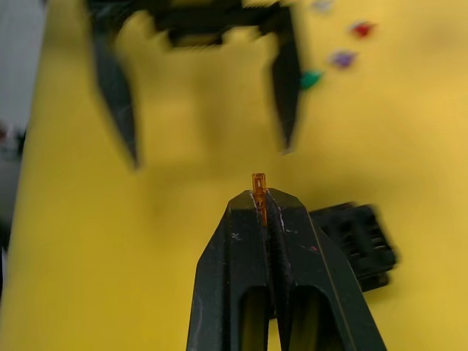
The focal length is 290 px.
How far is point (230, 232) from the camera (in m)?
0.070
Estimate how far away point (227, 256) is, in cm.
6.6
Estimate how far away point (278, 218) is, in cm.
7.4
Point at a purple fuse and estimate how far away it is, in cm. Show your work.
Pixel: (341, 58)
Edges: (333, 53), (352, 63)
Apparent span = √((352 - 333)² + (63 - 53)²) = 21 px
Real span ≈ 1.8 cm
Distance = focal length · real span / apparent span = 290 · 1.8 / 21 = 24.9 cm
